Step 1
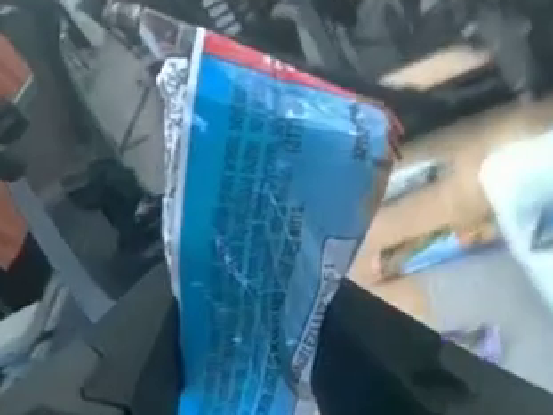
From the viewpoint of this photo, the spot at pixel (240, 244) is 0.08 m away.
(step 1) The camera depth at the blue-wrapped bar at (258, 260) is 0.08 m.
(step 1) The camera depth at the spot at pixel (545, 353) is 0.45 m.
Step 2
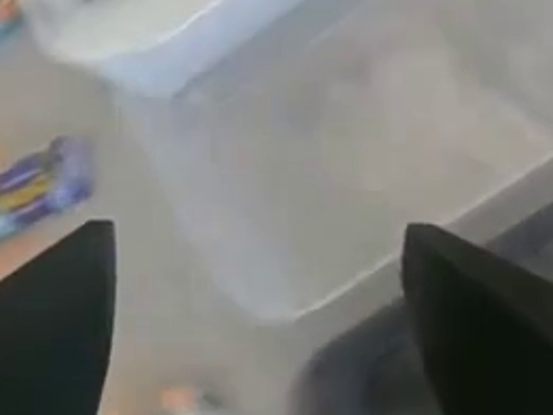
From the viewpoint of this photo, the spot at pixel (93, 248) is 0.09 m away.
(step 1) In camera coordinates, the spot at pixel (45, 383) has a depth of 0.06 m.
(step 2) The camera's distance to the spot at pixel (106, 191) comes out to 0.37 m.
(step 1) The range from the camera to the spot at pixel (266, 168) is 0.08 m.
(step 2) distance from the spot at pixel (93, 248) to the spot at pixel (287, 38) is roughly 0.29 m
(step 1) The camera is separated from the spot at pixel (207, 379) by 0.09 m.
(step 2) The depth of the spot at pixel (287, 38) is 0.36 m.
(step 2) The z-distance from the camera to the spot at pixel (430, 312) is 0.09 m.
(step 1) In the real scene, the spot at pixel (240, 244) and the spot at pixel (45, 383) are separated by 0.03 m, point to point.
